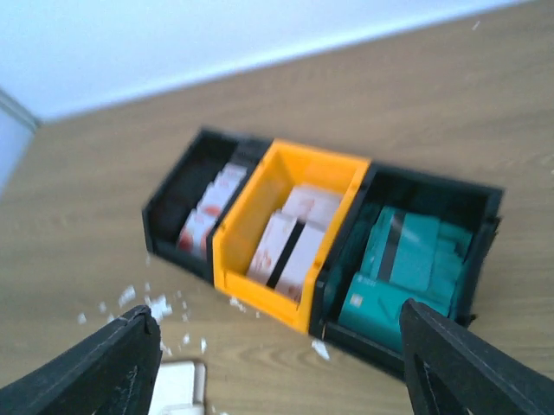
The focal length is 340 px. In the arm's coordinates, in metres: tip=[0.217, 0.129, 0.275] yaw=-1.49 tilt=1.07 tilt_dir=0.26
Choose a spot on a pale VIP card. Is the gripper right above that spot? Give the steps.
Pale VIP card: at (280, 226)
Going straight down, the gripper lands at: (373, 396)
Error right in the image ≈ -0.080 m
Error up in the image ≈ 0.180 m
Image right, in the arm's axes = (cos(yaw), sin(yaw)) = (cos(-1.49), sin(-1.49)) = (0.081, -0.997)
Image up, in the arm's axes = (-sin(yaw), cos(yaw)) = (0.997, 0.081)
Move = error right × image right + error up × image up = -0.080 × (0.081, -0.997) + 0.180 × (0.997, 0.081) = (0.173, 0.094) m
Goal = tip + move = (0.217, 0.129) + (0.173, 0.094) = (0.390, 0.223) m
Distance to move = √(0.173² + 0.094²) = 0.197 m
Lined up (within 0.02 m)? 0.197 ≥ 0.02, so no
